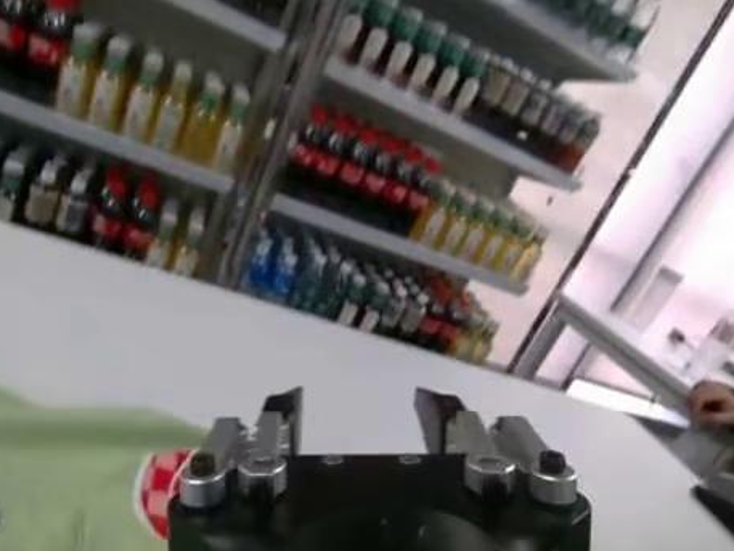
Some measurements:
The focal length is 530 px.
How far is the surface at [217, 142] located from the surface at [4, 36] (meters)? Answer in JSON.

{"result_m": 0.485}

For this image, determine the depth of the surface at [664, 246]. I need it in meters. Answer in JSON.

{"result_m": 2.583}

Could you check if the surface at [50, 371] is closer to the camera than 0.7 m? Answer in JSON.

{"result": true}

How far does the surface at [217, 142] lie from the point of view of this shot (meters)? Answer in JSON.

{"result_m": 1.275}

Figure out whether the surface at [511, 114] or the surface at [699, 516] is nearer the camera. Answer in JSON.

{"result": "surface at [699, 516]"}

Which of the surface at [355, 334] and the surface at [4, 36] is the camera farther from? Answer in JSON.

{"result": "surface at [4, 36]"}

